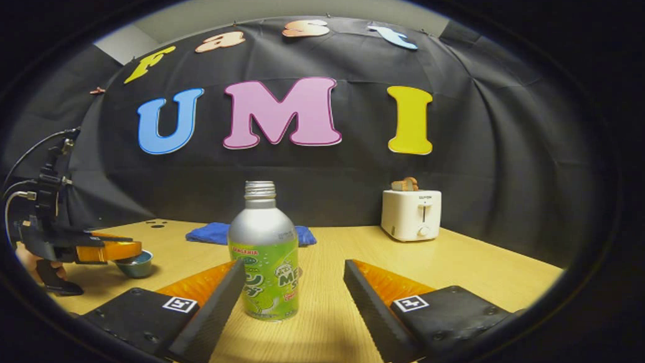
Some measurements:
Tell me: pixel (315, 154) or pixel (393, 236), which is nearer the camera?
pixel (393, 236)

What's the distance from my viewpoint to pixel (312, 91)?
55.8 centimetres

Find the depth of pixel (211, 165).
55.7 centimetres

What is the distance between the camera and pixel (400, 184)?
54.7 centimetres

